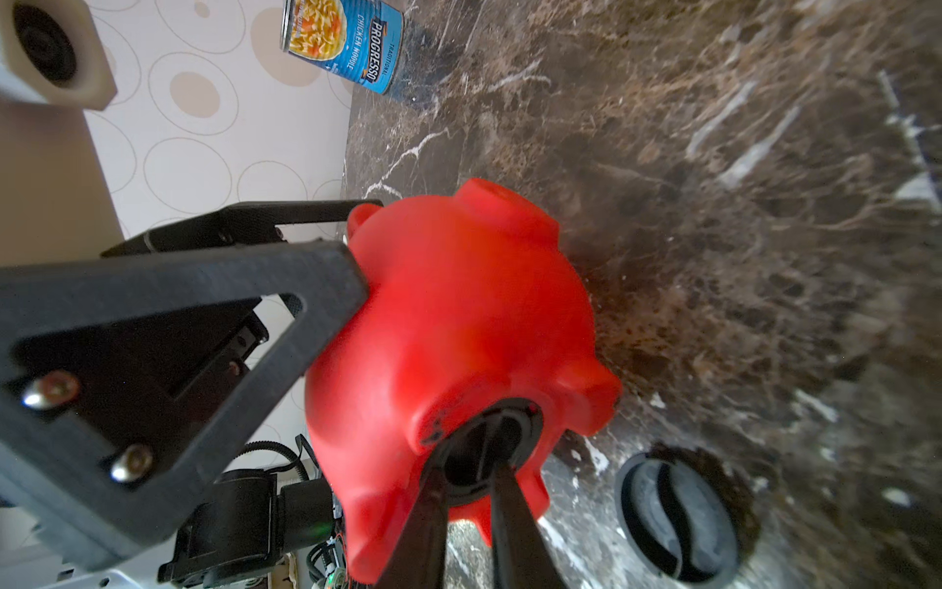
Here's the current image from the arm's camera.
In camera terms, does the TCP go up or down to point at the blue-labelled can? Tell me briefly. Up, in the camera frame.
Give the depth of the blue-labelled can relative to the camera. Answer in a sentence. That's 339 millimeters.
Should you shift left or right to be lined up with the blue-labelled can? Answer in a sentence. Pretty sure it's left.
